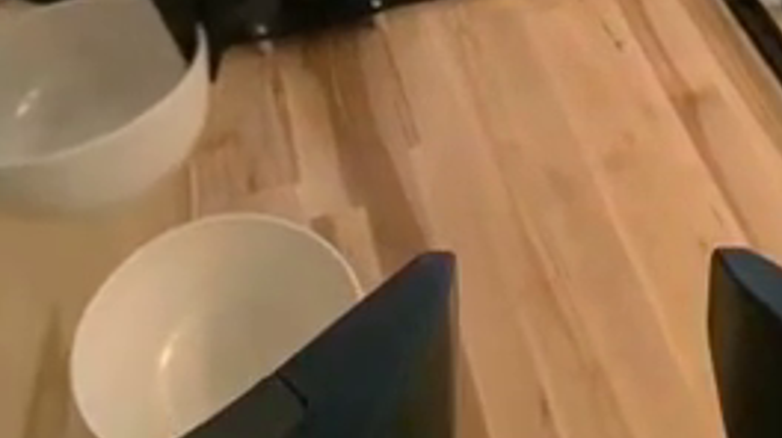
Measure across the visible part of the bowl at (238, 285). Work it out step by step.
Physical size ≈ 14.1 cm
Edge pixels: (77, 407), (311, 231)
Size in pixels = √((311 − 77)² + (407 − 231)²) = 293 px
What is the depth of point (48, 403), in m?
0.664
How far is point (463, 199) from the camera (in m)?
0.764
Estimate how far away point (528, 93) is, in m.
0.838
